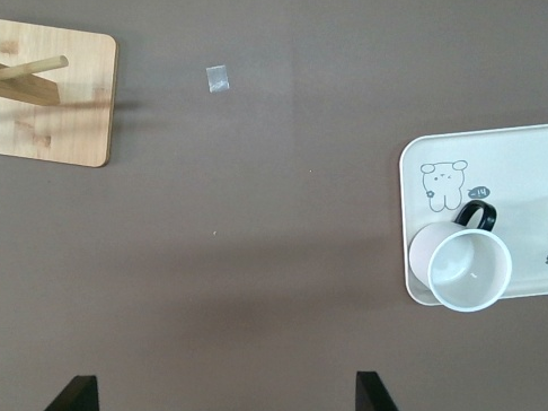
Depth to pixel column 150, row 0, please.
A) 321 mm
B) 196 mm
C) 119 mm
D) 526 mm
D
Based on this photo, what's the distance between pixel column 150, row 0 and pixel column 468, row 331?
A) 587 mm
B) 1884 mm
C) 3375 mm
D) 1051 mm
A
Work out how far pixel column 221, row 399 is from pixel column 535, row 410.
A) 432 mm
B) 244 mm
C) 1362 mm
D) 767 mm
A
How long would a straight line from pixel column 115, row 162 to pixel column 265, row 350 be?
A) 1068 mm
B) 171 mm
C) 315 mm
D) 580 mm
C
